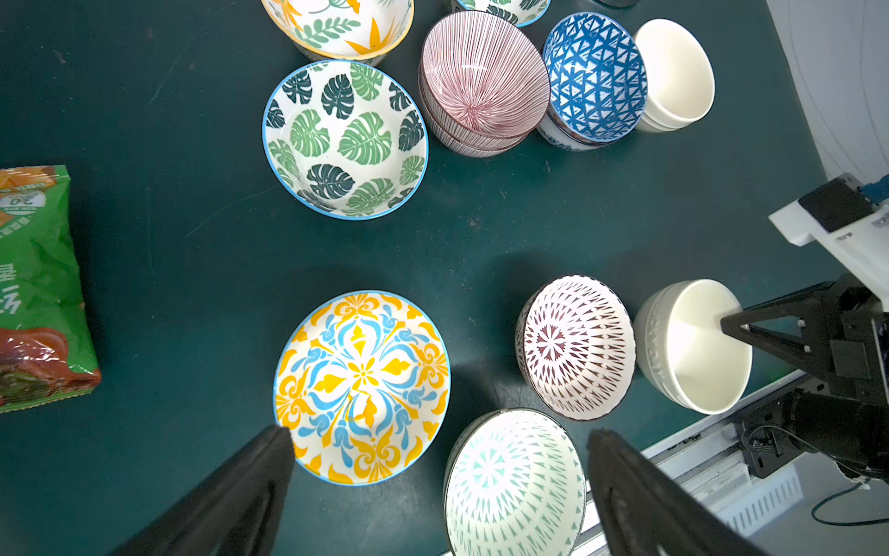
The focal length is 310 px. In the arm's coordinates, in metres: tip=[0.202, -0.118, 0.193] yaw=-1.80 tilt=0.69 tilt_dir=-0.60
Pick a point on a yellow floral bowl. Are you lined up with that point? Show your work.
Yellow floral bowl: pixel (359, 385)
Where the gripper would land if it went straight down: (381, 370)
Gap right in the image ≈ -0.017 m
Gap up in the image ≈ -0.011 m
Image right, in the arm's axes = (cos(yaw), sin(yaw)) = (cos(-1.80), sin(-1.80)) = (-0.227, -0.974)
Image up, in the arm's axes = (-sin(yaw), cos(yaw)) = (0.974, -0.227)
Move = gap right × image right + gap up × image up = -0.017 × (-0.227, -0.974) + (-0.011) × (0.974, -0.227) = (-0.007, 0.019) m
Target = tip + move = (0.202, -0.118) + (-0.007, 0.019) = (0.195, -0.099) m
Distance to move = √((-0.007)² + 0.019²) = 0.02025 m
Lined up (within 0.02 m)? 0.02025 ≥ 0.02, so no
